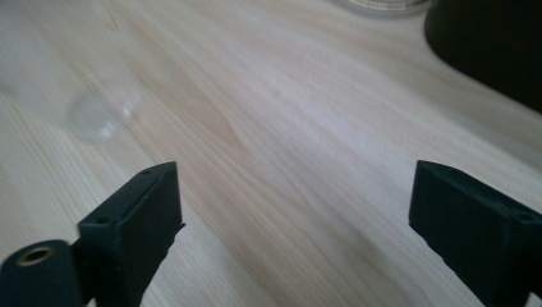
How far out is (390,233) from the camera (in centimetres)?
11.8

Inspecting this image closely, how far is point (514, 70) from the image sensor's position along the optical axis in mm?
135

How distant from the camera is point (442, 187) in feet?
0.253

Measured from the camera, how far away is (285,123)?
15.0 cm

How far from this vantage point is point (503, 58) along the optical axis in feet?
0.443

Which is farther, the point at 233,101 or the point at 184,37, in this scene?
the point at 184,37

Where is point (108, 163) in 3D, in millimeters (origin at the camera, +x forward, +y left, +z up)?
(147, 86, -5)

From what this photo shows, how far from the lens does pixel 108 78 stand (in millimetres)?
178

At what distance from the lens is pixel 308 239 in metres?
0.120

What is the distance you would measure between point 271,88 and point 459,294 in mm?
130

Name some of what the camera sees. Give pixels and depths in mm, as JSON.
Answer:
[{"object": "cup", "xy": [96, 115], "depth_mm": 164}]

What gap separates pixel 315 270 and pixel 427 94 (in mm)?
112

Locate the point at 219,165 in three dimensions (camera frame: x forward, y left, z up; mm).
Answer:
(141, 26, -6)

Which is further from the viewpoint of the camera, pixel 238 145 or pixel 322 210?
pixel 238 145

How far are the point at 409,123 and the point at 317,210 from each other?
68mm

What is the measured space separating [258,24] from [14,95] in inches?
6.54

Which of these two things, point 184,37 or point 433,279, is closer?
point 433,279

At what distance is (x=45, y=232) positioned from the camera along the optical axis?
0.432 ft
